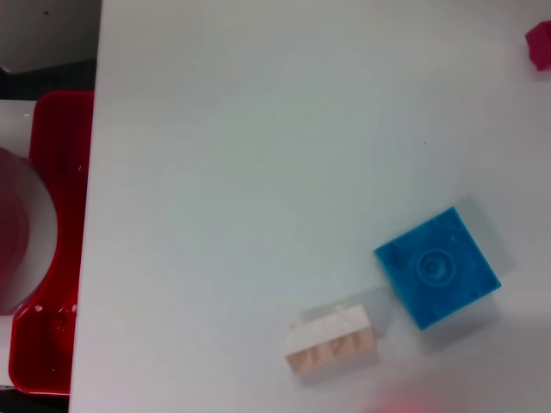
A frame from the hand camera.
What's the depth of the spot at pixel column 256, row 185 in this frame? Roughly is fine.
0.20 m or so.
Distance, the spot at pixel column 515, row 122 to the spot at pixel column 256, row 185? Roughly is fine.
The distance is about 0.10 m.
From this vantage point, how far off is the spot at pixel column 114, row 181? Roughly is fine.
0.20 m from the camera.
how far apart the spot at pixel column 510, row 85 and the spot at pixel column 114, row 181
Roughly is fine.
roughly 0.15 m
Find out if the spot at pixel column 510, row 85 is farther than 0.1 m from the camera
yes
